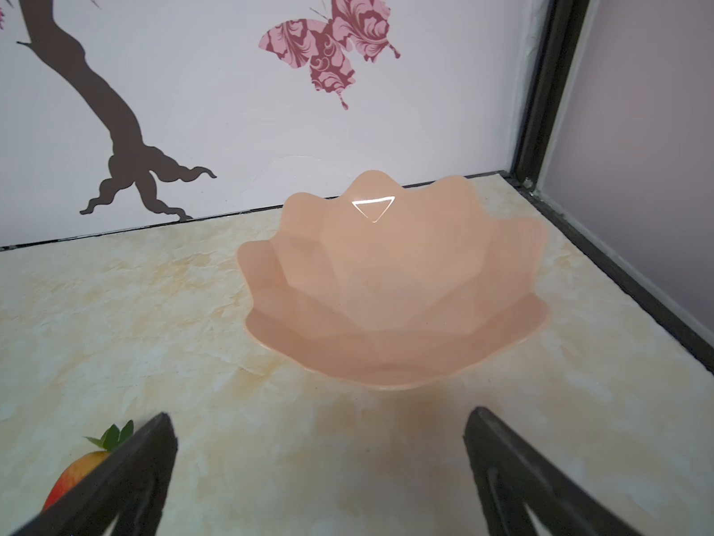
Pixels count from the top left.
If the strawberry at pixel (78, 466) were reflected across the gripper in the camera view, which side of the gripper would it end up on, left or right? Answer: Right
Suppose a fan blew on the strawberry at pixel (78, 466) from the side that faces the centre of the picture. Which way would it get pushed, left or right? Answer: Left
